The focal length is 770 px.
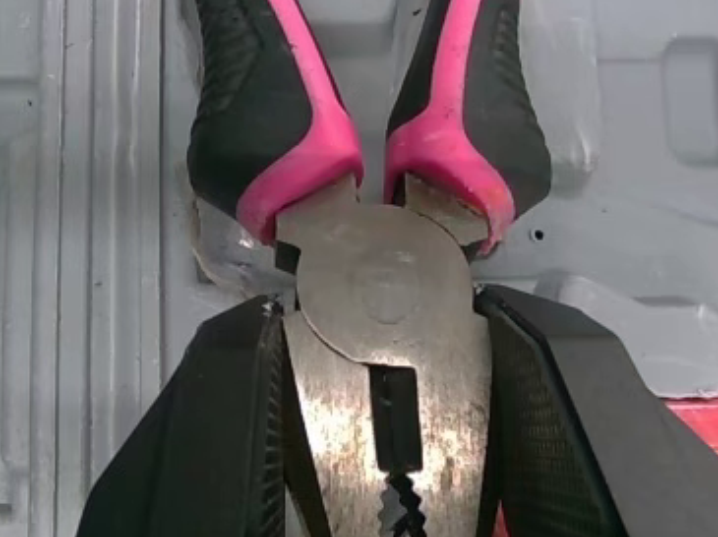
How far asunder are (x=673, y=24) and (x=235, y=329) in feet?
0.341

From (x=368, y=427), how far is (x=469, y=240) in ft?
0.090

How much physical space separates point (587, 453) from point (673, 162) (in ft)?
0.287

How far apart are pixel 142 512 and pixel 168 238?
6.7 centimetres

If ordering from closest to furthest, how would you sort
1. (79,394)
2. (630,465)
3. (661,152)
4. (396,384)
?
(630,465)
(396,384)
(79,394)
(661,152)

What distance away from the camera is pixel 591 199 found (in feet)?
0.443

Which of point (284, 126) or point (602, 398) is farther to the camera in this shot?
point (284, 126)

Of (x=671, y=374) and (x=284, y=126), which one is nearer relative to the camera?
(x=284, y=126)

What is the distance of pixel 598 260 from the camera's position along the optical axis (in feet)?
0.440

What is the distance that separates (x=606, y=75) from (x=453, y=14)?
4.6 centimetres

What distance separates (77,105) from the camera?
0.120 meters

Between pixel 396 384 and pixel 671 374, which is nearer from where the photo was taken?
pixel 396 384

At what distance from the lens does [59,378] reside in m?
0.114

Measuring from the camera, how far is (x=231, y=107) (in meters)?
0.098

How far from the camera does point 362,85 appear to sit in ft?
0.436

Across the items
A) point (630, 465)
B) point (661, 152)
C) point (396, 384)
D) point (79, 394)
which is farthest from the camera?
point (661, 152)

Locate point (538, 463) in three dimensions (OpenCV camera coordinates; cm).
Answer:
(1.7, 1.9, 7.5)

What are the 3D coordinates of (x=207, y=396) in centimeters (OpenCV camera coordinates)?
(-1.4, 1.2, 7.2)

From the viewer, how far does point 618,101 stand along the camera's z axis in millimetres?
138

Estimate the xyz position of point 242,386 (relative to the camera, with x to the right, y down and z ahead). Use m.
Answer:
(-0.011, 0.011, 0.073)

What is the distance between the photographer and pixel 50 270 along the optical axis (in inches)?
4.58

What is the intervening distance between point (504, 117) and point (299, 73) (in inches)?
1.07

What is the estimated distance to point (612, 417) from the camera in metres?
0.069
